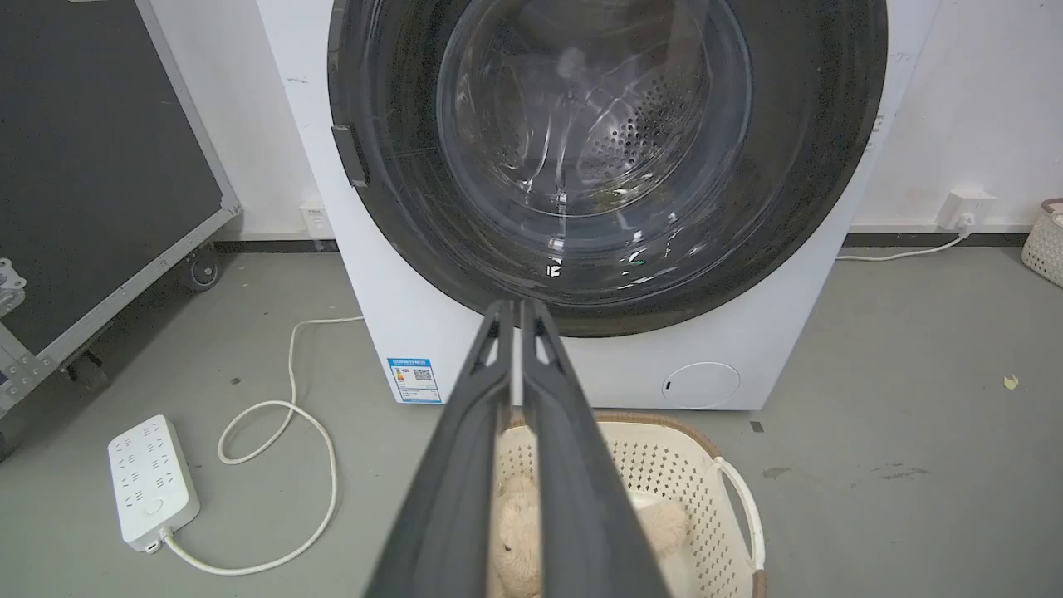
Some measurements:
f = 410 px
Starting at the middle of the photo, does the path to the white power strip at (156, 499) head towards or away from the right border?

Away from.

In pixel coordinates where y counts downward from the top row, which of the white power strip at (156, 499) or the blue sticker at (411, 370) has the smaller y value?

The blue sticker.

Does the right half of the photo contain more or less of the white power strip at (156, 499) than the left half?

Less.

